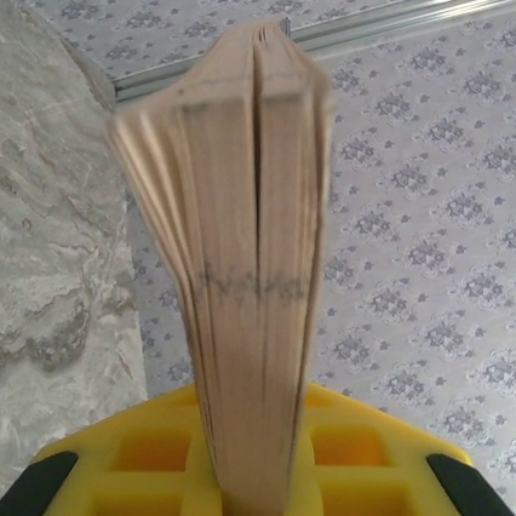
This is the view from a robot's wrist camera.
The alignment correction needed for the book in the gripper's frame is 0 centimetres left and 6 centimetres up.
